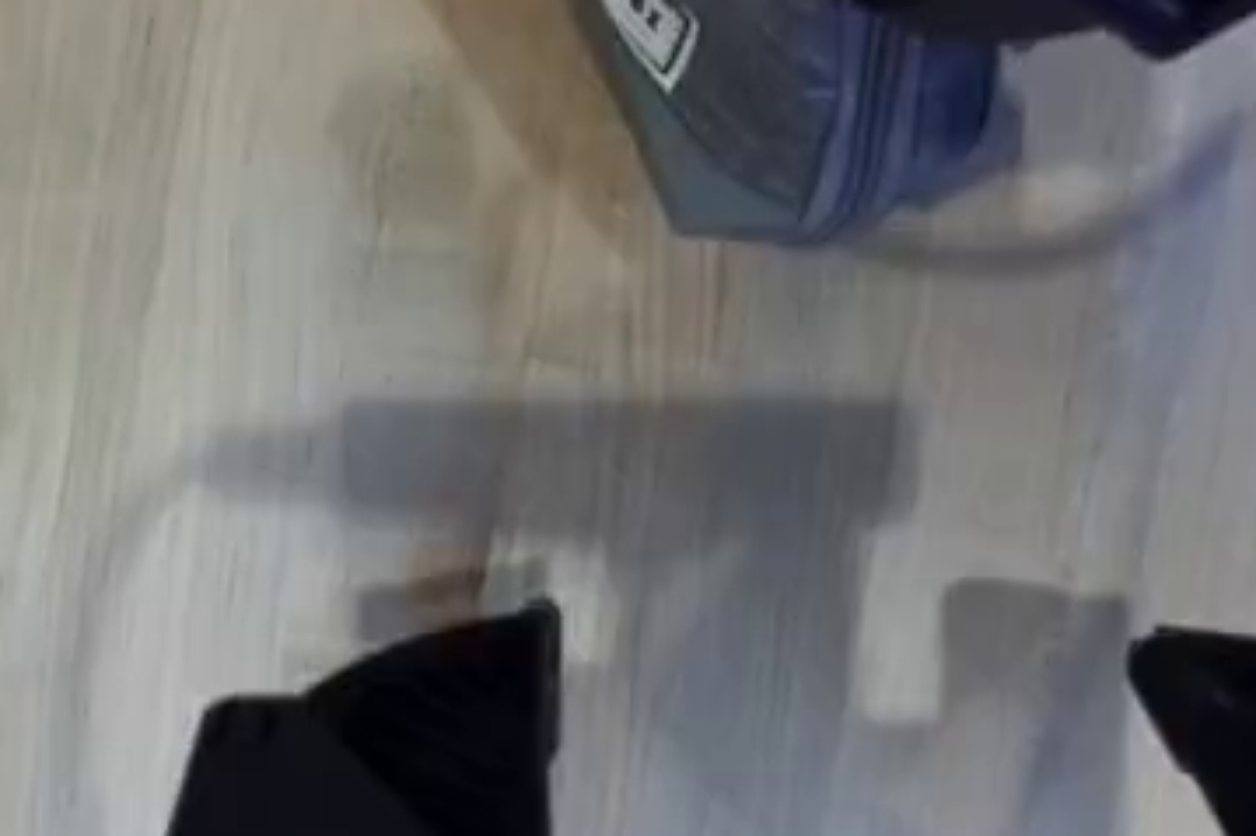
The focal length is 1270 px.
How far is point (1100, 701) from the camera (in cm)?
30.9
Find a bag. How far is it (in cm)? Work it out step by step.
Position in the image: (802, 110)
Endpoints: (614, 89), (995, 89)
Size in pixels = 995 − 614 = 381 px
Actual size ≈ 8.3 cm
Depth = focal length × actual size ÷ size in pixels = 1270 × 8.3 ÷ 381 = 27.7 cm
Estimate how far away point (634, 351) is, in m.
0.31
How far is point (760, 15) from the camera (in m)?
0.25
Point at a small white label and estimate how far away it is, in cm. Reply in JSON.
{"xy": [655, 26], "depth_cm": 27.1}
